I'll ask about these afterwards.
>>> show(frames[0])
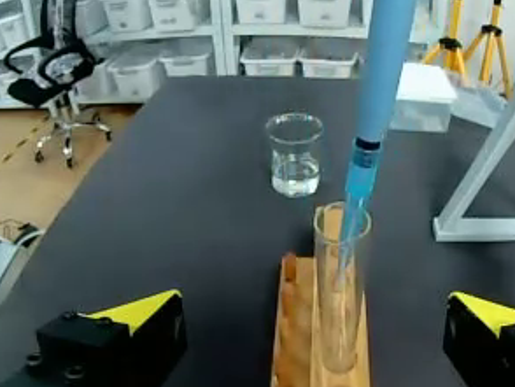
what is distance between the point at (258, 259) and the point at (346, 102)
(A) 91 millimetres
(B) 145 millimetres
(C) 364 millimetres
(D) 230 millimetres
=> (C) 364 millimetres
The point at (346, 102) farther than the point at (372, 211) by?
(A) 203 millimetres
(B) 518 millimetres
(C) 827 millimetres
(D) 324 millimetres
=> (A) 203 millimetres
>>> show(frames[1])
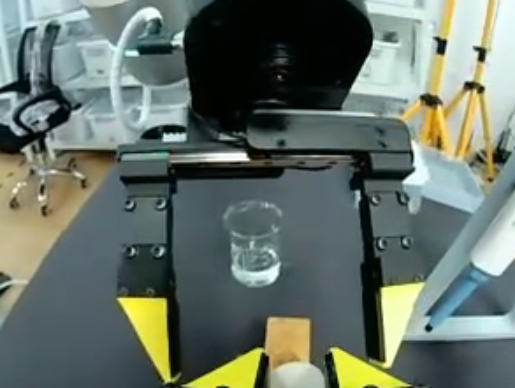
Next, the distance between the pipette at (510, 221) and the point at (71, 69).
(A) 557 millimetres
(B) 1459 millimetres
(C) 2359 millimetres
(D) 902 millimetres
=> (C) 2359 millimetres
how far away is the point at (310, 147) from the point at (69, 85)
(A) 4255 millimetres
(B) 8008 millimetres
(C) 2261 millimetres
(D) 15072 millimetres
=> (C) 2261 millimetres
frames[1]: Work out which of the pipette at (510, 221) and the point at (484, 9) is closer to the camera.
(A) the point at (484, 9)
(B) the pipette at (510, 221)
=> (B) the pipette at (510, 221)
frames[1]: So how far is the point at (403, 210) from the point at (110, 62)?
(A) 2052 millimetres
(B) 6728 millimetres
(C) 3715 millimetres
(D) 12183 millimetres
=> (A) 2052 millimetres
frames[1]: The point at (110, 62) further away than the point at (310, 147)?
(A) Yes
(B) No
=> (A) Yes
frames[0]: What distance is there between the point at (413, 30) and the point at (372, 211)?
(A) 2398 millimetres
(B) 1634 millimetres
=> (B) 1634 millimetres
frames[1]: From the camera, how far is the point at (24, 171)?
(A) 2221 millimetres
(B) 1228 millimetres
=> (A) 2221 millimetres
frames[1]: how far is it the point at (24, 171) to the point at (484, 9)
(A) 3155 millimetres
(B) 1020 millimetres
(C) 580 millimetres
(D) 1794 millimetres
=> (A) 3155 millimetres
